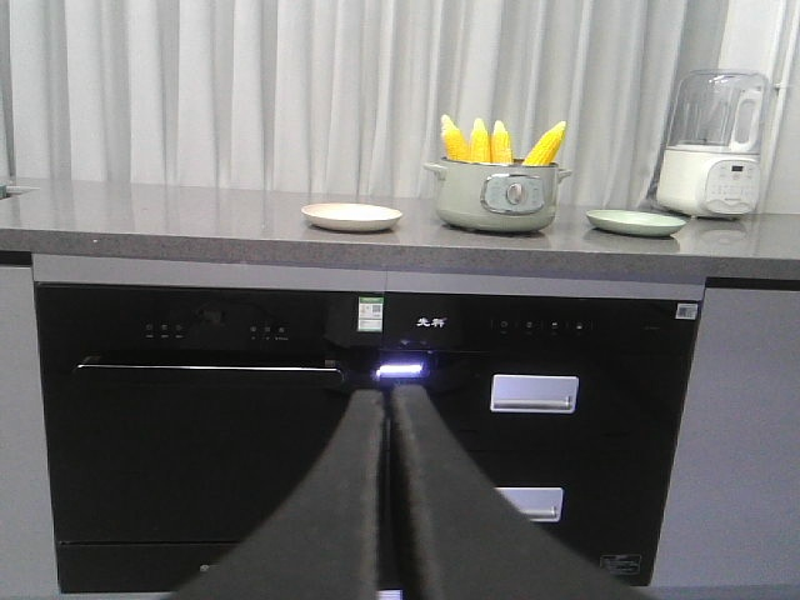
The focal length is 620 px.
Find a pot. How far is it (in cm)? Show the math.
Position in the image: (481, 196)
Edges: (437, 193), (555, 197)
Size in the image = sqrt((555 - 437)^2 + (197 - 193)^2) = 118 px
Actual size: about 23.6 cm
Distance = focal length * actual size / size in the image = 620 * 23.6 / 118 = 124.0 cm
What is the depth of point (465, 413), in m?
1.127
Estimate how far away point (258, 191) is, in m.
1.630
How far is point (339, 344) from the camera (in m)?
1.079
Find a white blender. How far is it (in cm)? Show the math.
Position in the image: (709, 178)
Edges: (706, 215), (718, 71)
Size in the image = sqrt((718 - 706)^2 + (215 - 71)^2) = 144 px
Actual size: about 35.2 cm
Distance = focal length * actual size / size in the image = 620 * 35.2 / 144 = 151.6 cm
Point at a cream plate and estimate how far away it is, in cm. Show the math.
Position in the image: (343, 221)
Edges: (306, 216), (400, 216)
Size in the image = 400 - 306 = 94 px
Actual size: about 17.8 cm
Distance = focal length * actual size / size in the image = 620 * 17.8 / 94 = 117.4 cm
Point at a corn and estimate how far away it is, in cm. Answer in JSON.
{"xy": [543, 155], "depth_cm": 128.5}
